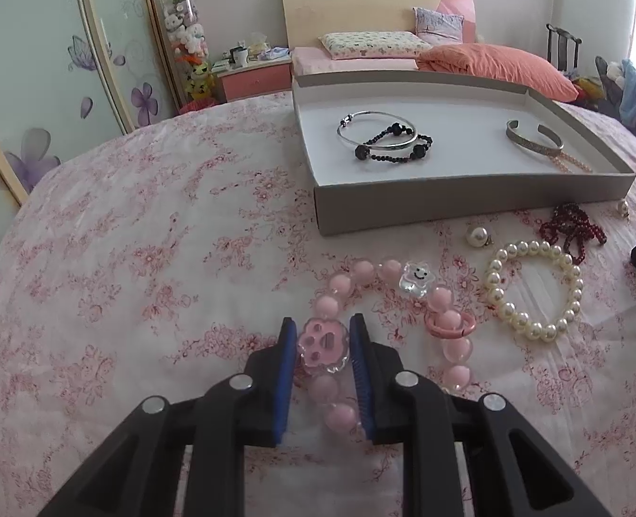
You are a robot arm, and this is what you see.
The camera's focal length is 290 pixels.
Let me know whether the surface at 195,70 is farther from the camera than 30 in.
yes

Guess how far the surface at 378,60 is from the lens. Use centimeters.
138.2 cm

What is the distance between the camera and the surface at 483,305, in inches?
5.1 in

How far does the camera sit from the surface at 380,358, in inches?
3.4 in

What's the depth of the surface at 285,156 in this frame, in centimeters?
22.6 cm

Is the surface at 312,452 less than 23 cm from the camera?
yes

